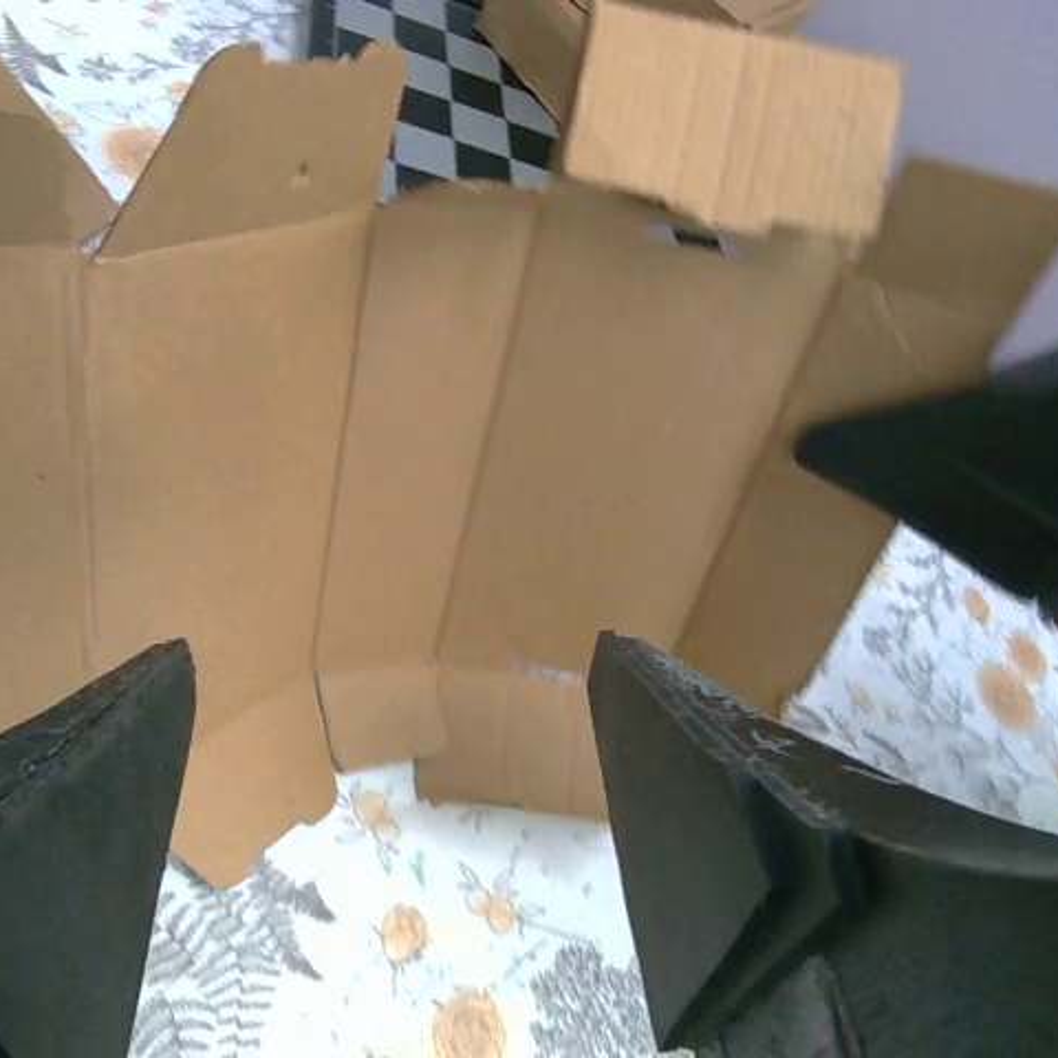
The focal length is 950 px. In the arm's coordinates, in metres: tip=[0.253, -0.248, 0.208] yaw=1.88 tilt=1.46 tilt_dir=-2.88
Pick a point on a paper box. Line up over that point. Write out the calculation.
Paper box: pixel (349, 508)
Going straight down, the gripper lands at: (173, 911)
Gap right in the picture: about 0.031 m
Gap up in the picture: about 0.117 m
Picture right, in the arm's axes = (cos(yaw), sin(yaw)) = (cos(1.88), sin(1.88)) = (-0.304, 0.953)
Picture up, in the arm's axes = (-sin(yaw), cos(yaw)) = (-0.953, -0.304)
Move = gap right * picture right + gap up * picture up = 0.031 * (-0.304, 0.953) + 0.117 * (-0.953, -0.304) = (-0.121, -0.006) m
Target = tip + move = (0.253, -0.248) + (-0.121, -0.006) = (0.132, -0.254) m
Length of the move = sqrt((-0.121)^2 + (-0.006)^2) = 0.121 m
Lined up before moving (within 0.02 m)? 0.121 >= 0.02, so no
